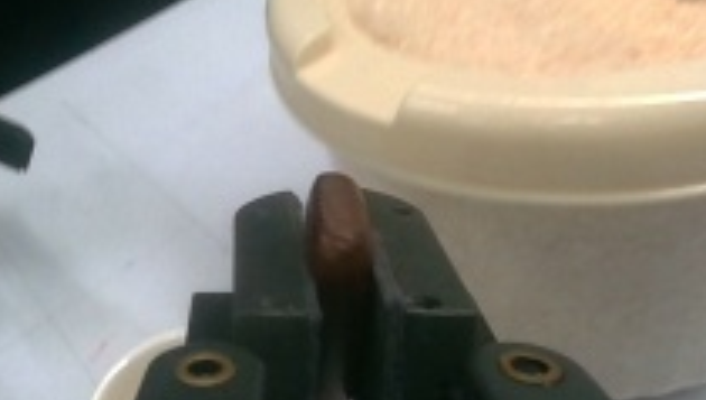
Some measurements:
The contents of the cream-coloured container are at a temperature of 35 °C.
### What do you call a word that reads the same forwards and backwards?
A word that reads the same both ways is called a palindrome.

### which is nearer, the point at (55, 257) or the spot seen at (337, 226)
the spot seen at (337, 226)

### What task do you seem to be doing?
Gripping a narrow brown object

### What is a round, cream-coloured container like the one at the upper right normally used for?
Holding or storing things

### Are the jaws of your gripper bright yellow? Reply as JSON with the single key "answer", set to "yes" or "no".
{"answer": "no"}

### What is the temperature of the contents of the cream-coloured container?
35 °C

